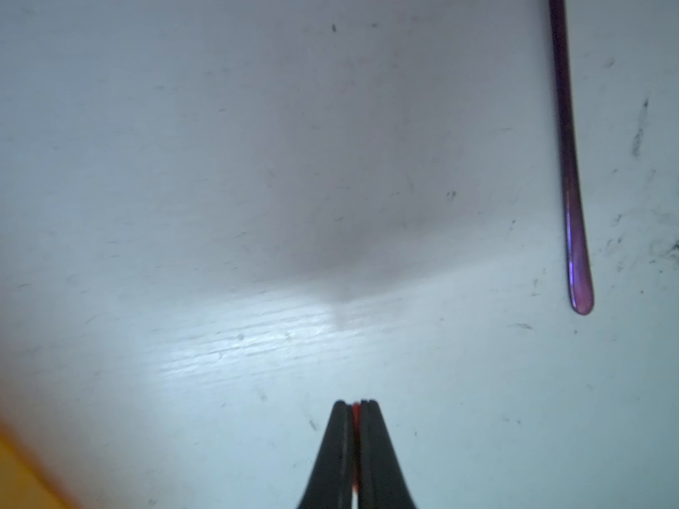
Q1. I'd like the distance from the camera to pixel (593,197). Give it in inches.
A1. 4.8 inches.

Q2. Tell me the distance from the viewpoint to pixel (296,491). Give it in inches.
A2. 6.2 inches.

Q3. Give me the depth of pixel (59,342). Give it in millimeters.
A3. 118 millimeters.

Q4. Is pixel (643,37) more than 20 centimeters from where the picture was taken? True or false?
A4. False.

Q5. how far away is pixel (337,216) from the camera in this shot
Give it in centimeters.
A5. 11.4 centimeters.

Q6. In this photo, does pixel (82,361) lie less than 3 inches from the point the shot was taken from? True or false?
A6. False.

